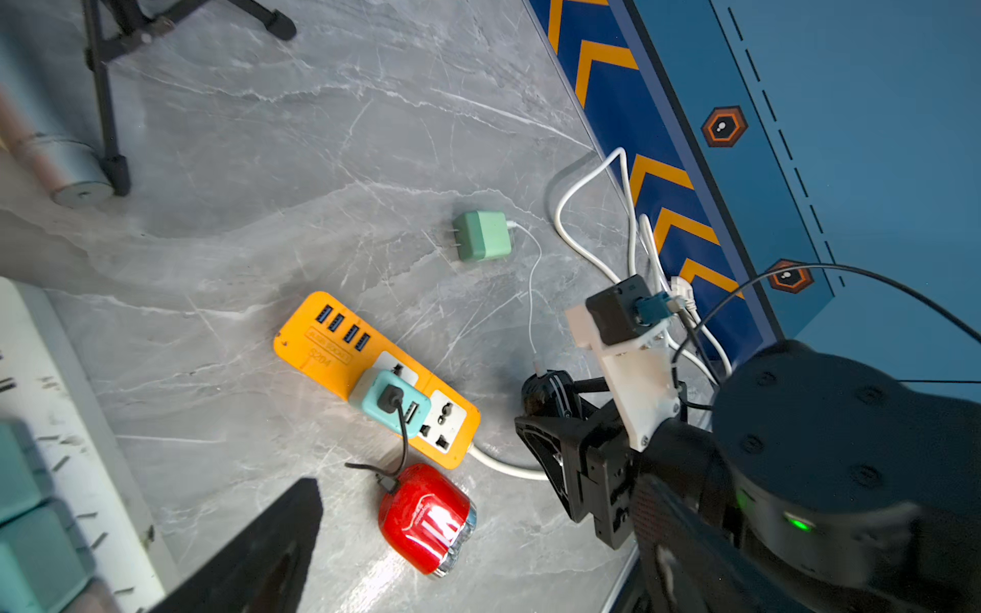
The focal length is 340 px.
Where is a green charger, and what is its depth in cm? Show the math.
Position in the image: (482, 236)
Endpoints: (456, 240), (508, 230)
Size in the image = √((508 - 456)² + (240 - 230)²) = 53 px
Real size ≈ 5.1 cm
Depth = focal length × real size / size in the image = 340 × 5.1 / 53 = 32.7 cm
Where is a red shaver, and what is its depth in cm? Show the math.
Position in the image: (424, 518)
Endpoints: (393, 490), (460, 547)
Size in the image = √((460 - 393)² + (547 - 490)²) = 88 px
Real size ≈ 6.4 cm
Depth = focal length × real size / size in the image = 340 × 6.4 / 88 = 24.7 cm
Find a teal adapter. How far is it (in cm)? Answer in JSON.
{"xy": [390, 406], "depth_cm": 18.8}
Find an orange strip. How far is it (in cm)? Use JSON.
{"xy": [328, 340], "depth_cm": 23.5}
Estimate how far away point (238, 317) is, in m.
0.237
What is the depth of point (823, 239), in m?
0.402
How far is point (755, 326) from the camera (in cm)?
50.3
